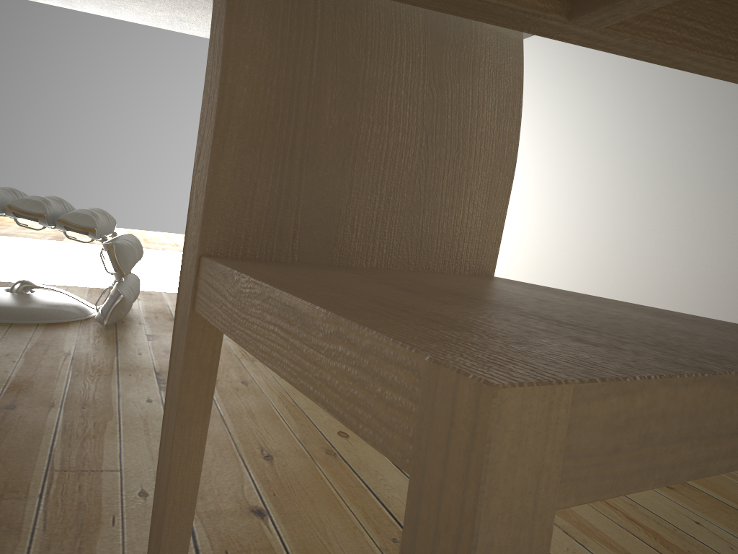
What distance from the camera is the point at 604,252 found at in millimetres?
5105

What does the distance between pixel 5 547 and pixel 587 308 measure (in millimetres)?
810

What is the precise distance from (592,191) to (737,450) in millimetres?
5307

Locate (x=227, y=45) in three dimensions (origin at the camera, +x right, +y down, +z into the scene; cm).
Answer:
(-12, -18, 54)

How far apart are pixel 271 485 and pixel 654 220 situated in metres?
4.25

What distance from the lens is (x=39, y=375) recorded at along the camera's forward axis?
1593 mm

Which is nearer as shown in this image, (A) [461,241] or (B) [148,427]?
(A) [461,241]

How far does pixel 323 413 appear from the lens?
1.56 metres

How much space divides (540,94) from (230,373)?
16.7 feet

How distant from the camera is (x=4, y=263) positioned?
3.50m

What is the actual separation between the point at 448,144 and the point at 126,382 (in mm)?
1256

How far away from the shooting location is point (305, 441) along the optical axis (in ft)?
4.47

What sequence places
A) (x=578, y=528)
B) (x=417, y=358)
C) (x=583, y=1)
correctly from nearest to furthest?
(x=417, y=358), (x=583, y=1), (x=578, y=528)

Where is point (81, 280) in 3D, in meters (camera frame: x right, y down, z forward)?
(-1.45, 0.12, 3.21)

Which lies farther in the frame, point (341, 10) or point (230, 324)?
point (341, 10)

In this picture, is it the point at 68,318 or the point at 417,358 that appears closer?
the point at 417,358

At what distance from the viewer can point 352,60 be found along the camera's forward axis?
603 mm

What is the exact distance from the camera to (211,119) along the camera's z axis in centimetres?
55

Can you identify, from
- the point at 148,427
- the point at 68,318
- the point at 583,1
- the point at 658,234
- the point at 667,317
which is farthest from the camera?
the point at 658,234

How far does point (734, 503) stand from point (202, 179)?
1294 mm

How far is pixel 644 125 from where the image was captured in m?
4.83

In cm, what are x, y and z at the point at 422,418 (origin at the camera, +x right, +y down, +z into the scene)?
(2, 6, 24)

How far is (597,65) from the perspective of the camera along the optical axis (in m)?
5.38
